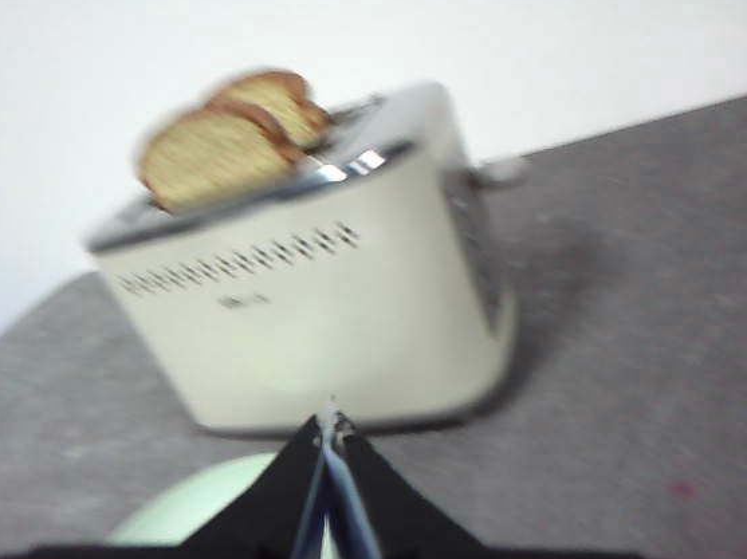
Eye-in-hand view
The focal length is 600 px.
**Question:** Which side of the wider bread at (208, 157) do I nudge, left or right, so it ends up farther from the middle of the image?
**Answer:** right

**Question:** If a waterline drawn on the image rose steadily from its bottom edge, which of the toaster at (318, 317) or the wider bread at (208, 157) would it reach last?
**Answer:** the wider bread

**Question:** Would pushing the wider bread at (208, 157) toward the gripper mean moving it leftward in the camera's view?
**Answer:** no

